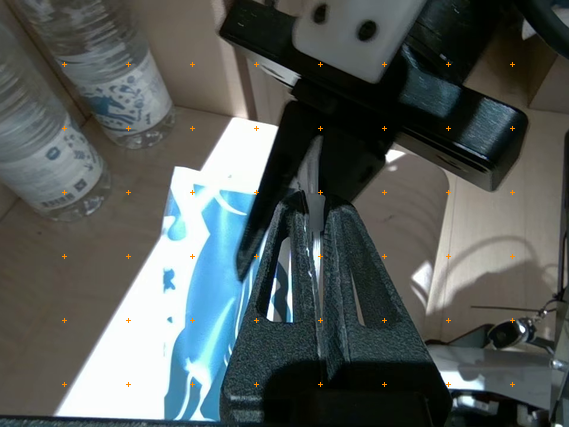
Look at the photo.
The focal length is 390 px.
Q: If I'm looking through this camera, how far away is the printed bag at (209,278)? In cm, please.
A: Around 29 cm.
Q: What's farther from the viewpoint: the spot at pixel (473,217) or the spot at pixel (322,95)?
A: The spot at pixel (473,217).
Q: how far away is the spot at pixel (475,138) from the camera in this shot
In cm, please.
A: Around 14 cm.
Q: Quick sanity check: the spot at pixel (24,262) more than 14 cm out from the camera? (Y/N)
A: Y.
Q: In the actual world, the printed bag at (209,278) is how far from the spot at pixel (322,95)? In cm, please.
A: Around 18 cm.
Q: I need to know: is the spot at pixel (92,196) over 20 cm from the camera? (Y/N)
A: Y.
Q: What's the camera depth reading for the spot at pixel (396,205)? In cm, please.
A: Around 31 cm.
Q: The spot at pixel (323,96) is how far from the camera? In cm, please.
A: Around 16 cm.
